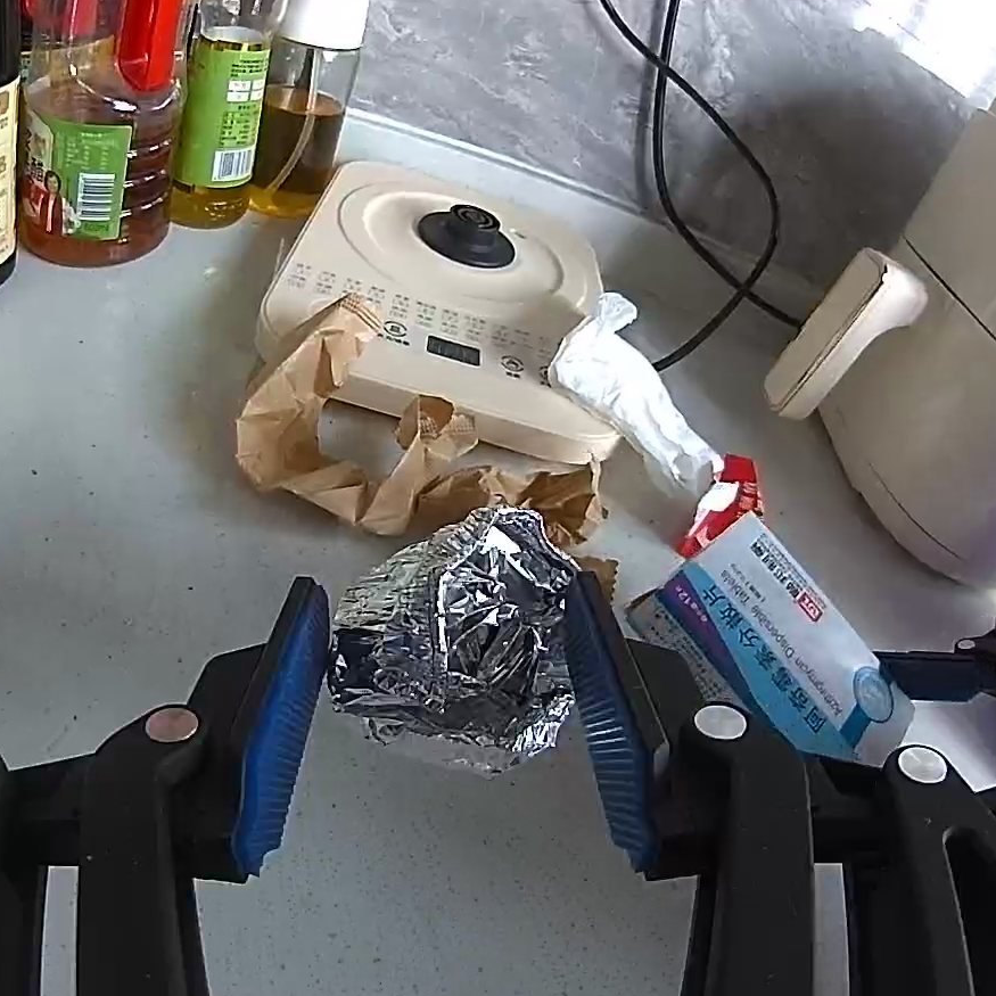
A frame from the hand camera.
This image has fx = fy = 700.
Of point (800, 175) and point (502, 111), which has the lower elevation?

point (502, 111)

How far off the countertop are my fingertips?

roughly 8.8 cm

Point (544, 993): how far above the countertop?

roughly 0.0 cm

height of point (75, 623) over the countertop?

roughly 0.0 cm

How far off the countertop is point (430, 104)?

roughly 7.1 cm

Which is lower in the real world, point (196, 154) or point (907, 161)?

point (196, 154)

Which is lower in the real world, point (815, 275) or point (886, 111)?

point (815, 275)

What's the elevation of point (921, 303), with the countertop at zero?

roughly 12.1 cm

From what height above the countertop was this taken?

roughly 19.5 cm

